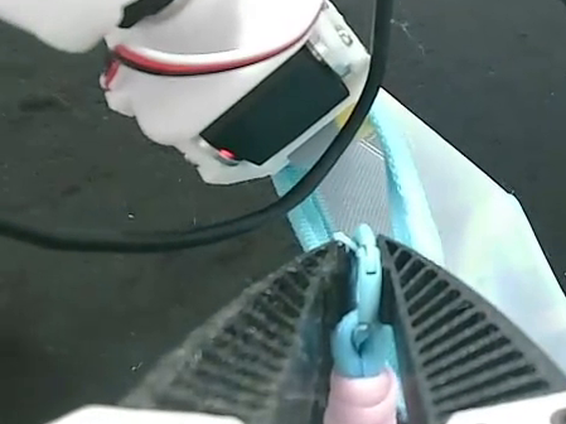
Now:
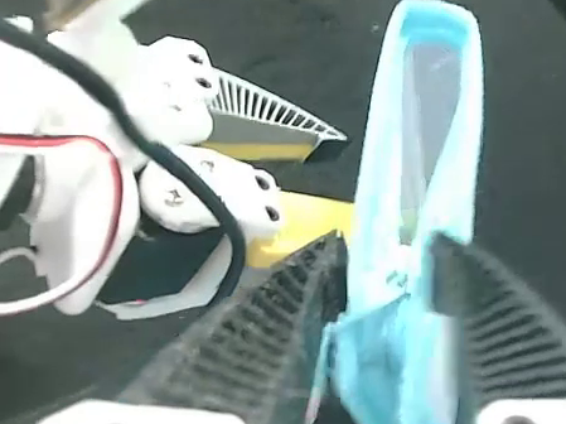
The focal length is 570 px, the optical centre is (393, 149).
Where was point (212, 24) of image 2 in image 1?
hidden
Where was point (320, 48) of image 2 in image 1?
hidden
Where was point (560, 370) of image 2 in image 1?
on the gripper
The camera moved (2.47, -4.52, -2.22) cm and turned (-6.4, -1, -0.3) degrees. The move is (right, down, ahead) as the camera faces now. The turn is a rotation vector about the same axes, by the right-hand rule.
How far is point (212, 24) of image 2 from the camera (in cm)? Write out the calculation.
Same point in image 1: hidden, so can't triangulate
Depth ≈ 38.9 cm
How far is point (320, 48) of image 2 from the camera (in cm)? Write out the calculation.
Same point in image 1: hidden, so can't triangulate
Depth ≈ 40.8 cm
